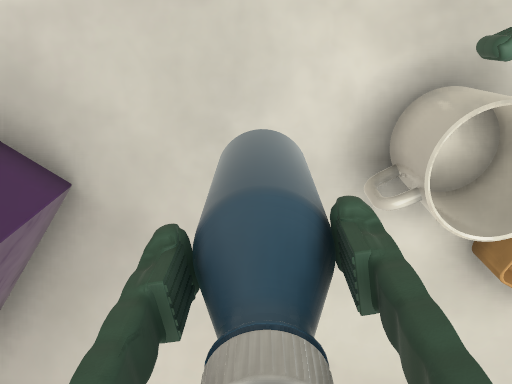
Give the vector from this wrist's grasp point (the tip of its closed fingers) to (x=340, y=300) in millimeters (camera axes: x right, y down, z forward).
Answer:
(91, 98, 290)

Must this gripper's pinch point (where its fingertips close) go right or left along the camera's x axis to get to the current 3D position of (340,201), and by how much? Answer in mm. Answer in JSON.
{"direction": "right", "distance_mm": 30}

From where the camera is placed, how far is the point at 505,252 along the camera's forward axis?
38.9 centimetres

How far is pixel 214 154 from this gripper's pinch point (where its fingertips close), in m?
0.243

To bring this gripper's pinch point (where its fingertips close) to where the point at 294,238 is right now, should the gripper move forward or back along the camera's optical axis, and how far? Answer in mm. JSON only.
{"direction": "back", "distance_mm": 31}

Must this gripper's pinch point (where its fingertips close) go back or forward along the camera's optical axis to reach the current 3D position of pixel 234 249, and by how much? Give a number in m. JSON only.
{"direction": "back", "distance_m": 0.035}

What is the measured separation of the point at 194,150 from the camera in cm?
40.6

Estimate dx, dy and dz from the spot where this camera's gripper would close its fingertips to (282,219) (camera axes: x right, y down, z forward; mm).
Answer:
(7, -13, -26)

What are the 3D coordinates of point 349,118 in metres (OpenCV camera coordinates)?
(0.088, -0.069, 0.393)

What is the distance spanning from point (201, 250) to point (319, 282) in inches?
1.80

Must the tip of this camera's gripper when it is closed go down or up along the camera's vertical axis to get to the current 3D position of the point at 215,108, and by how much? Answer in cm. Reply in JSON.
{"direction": "up", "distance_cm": 10.2}

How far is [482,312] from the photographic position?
469 mm

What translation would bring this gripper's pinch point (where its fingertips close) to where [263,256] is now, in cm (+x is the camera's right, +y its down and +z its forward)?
(0.0, -0.3, -4.1)

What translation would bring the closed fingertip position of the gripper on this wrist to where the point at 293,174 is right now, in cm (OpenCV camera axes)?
(1.4, -3.1, 1.5)

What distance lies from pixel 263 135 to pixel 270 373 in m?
0.176

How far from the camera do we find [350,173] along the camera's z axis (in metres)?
0.412

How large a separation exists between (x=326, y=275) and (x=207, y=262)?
0.043m

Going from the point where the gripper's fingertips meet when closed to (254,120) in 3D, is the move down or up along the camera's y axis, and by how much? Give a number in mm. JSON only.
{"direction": "up", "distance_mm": 91}

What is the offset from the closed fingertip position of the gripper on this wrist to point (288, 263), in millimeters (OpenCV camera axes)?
(8, 0, -41)

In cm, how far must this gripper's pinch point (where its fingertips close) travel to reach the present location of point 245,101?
23.9
